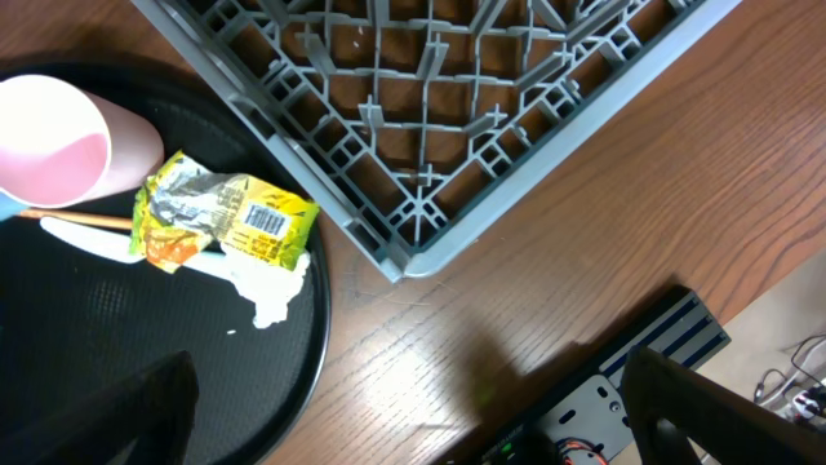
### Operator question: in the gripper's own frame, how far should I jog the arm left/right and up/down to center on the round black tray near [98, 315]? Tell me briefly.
Move 0.254m left and 0.132m down.

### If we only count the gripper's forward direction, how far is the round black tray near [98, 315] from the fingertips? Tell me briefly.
Approximately 0.204m.

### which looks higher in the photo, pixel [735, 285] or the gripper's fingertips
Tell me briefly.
In the photo, pixel [735, 285] appears higher than the gripper's fingertips.

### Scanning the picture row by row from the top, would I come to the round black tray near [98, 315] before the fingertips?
Yes.

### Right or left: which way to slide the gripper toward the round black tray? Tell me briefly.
Going by the photo, left.

